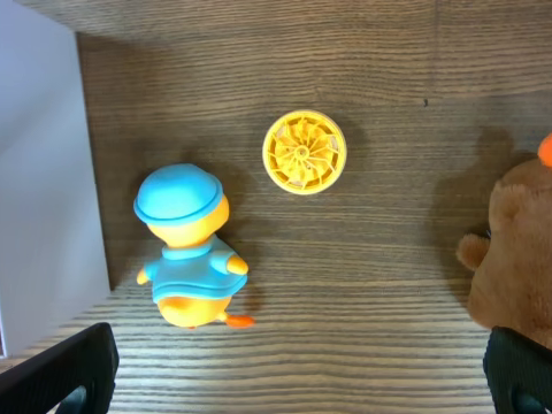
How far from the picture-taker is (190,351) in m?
0.287

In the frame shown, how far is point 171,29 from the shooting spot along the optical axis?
0.255m

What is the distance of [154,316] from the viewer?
0.288 meters

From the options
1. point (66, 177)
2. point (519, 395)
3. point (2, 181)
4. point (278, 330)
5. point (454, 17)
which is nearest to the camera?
point (519, 395)

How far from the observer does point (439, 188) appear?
240mm

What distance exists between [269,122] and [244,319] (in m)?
0.137

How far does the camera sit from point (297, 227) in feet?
0.853

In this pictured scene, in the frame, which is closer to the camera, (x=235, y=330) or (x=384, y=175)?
(x=384, y=175)

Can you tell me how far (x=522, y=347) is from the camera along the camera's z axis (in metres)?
0.076

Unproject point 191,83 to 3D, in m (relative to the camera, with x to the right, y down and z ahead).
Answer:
(-0.057, -0.084, 0.258)

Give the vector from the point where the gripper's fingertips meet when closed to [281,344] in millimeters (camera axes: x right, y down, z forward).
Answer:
(-3, 66, 180)

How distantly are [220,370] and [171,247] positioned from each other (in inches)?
4.33

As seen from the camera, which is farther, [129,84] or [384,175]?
[129,84]

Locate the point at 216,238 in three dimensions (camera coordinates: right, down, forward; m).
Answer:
(-0.039, 0.021, 0.255)

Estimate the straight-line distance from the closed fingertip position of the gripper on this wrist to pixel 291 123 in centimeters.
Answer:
15.9

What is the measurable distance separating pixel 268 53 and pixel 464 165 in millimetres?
148

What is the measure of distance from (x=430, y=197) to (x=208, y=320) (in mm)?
165

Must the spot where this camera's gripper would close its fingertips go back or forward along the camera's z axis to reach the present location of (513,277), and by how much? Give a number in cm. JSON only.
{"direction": "forward", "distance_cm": 9.2}

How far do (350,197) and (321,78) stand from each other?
8.1cm

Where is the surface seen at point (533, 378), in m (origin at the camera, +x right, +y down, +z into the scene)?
(0.053, 0.035, 0.072)

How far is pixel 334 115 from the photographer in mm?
245

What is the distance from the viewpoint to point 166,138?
26.6 centimetres

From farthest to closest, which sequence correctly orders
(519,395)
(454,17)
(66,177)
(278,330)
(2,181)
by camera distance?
(278,330) → (66,177) → (454,17) → (2,181) → (519,395)

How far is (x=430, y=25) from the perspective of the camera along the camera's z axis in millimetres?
228

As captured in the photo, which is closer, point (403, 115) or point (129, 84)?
point (403, 115)

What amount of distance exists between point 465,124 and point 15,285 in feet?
0.912

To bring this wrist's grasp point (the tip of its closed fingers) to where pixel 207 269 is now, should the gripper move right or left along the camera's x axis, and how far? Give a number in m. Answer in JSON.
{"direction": "left", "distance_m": 0.049}
